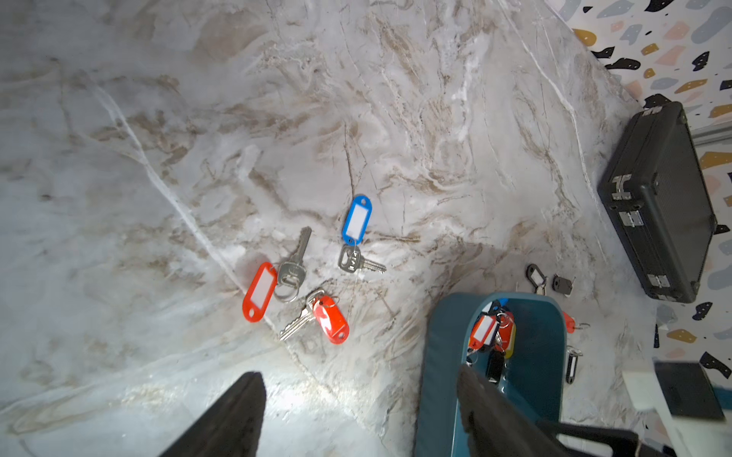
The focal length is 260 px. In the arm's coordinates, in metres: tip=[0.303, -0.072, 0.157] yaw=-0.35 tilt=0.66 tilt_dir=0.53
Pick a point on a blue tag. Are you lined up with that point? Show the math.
Blue tag: at (354, 229)
Spot straight below the gripper: (289, 302)
Gap right in the image ≈ 0.061 m
Gap up in the image ≈ 0.061 m
Image right, in the arm's axes = (cos(yaw), sin(yaw)) = (cos(-0.35), sin(-0.35)) = (0.939, -0.343)
Image up, in the arm's axes = (-sin(yaw), cos(yaw)) = (0.343, 0.939)
Move = gap right × image right + gap up × image up = 0.061 × (0.939, -0.343) + 0.061 × (0.343, 0.939) = (0.078, 0.036) m
Goal = tip + move = (0.303, -0.072) + (0.078, 0.036) = (0.381, -0.036) m
Length of the move = √(0.078² + 0.036²) = 0.086 m
Lined up (within 0.02 m)? 0.086 ≥ 0.02, so no
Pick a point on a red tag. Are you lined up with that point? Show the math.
Red tag: at (260, 291)
Spot straight below the gripper: (289, 302)
Gap right in the image ≈ -0.024 m
Gap up in the image ≈ 0.014 m
Image right, in the arm's axes = (cos(yaw), sin(yaw)) = (cos(-0.35), sin(-0.35)) = (0.939, -0.343)
Image up, in the arm's axes = (-sin(yaw), cos(yaw)) = (0.343, 0.939)
Move = gap right × image right + gap up × image up = -0.024 × (0.939, -0.343) + 0.014 × (0.343, 0.939) = (-0.018, 0.021) m
Goal = tip + move = (0.303, -0.072) + (-0.018, 0.021) = (0.285, -0.051) m
Length of the move = √((-0.018)² + 0.021²) = 0.028 m
Lined up (within 0.02 m)? 0.028 ≥ 0.02, so no
